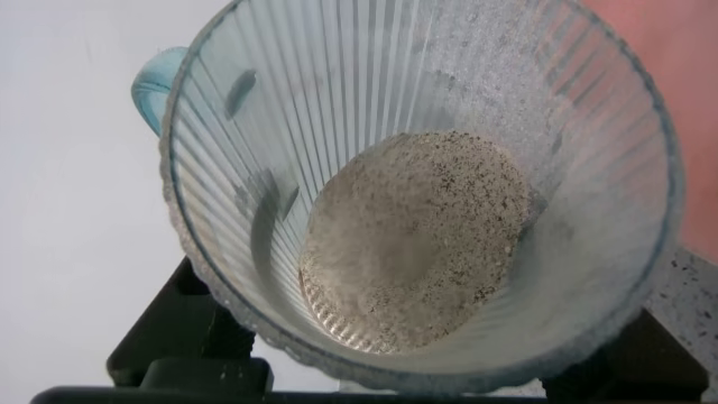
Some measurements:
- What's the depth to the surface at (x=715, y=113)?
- The depth is 5.2 inches.
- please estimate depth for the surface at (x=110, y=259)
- Close to 14.0 inches.
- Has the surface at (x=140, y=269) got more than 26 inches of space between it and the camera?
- no
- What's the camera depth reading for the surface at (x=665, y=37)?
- The depth is 5.2 inches.
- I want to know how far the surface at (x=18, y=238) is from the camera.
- Around 14.0 inches.
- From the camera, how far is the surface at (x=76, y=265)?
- Roughly 14.1 inches.
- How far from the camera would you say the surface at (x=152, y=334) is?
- That's 2.7 inches.
